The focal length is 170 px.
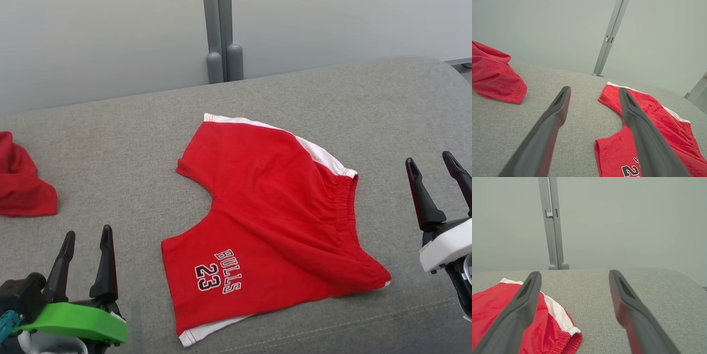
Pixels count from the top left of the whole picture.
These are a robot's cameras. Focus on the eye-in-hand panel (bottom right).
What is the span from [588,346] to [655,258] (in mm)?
637

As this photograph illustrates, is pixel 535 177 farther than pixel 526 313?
Yes

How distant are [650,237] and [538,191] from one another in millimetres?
505

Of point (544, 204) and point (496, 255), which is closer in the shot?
point (544, 204)

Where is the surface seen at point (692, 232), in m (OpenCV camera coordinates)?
(0.428, -0.138, 0.761)

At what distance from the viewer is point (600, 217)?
2.368 ft

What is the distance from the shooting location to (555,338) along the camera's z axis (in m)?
0.265

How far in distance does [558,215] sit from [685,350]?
61.6cm

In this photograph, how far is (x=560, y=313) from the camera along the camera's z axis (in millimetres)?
305

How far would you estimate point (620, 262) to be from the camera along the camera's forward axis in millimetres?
818

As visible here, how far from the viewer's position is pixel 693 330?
0.312m

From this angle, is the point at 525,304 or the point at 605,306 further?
the point at 605,306

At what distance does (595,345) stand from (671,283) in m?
0.271

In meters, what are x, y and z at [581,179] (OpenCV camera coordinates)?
(-0.028, -0.332, 0.652)

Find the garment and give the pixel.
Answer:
[478,332]

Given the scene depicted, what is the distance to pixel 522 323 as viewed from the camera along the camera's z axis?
0.075 metres

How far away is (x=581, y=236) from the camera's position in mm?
755

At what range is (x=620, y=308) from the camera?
86 millimetres
